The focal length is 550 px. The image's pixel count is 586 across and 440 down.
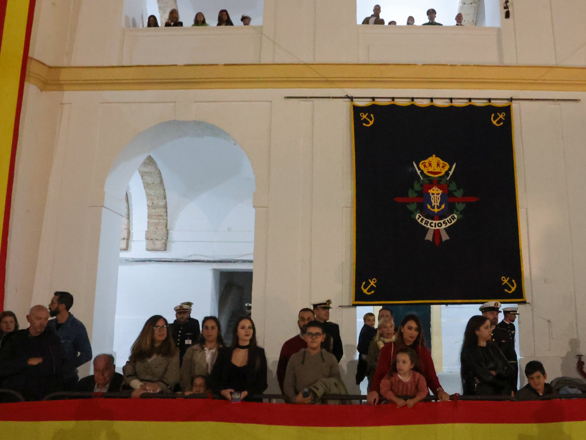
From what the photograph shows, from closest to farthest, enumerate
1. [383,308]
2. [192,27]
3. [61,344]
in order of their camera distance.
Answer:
[61,344]
[383,308]
[192,27]

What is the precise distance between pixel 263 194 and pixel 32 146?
295 cm

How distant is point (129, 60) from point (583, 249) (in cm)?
653

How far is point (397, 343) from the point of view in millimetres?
4354

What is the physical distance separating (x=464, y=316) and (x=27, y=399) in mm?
8523

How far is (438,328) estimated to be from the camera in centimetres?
1082

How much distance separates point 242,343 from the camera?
14.8 ft

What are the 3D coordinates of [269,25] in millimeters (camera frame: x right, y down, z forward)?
(-309, -2662, 7677)

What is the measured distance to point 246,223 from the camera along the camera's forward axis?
11522 mm

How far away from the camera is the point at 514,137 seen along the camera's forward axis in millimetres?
7072

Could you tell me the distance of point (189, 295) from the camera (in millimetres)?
11266

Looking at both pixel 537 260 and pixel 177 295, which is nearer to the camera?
pixel 537 260

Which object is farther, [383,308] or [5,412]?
[383,308]

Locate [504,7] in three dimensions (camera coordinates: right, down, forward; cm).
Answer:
(296, -297, 757)

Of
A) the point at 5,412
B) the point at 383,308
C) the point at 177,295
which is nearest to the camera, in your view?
the point at 5,412

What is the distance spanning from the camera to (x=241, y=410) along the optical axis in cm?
393

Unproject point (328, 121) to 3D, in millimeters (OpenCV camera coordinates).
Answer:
(482, -1293, 7301)

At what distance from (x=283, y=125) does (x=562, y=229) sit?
3.82 m

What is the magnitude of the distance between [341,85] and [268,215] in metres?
2.00

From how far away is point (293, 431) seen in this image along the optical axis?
3849 mm

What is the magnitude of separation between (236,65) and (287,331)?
140 inches

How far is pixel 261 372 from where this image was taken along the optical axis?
449 centimetres

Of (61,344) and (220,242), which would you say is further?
(220,242)
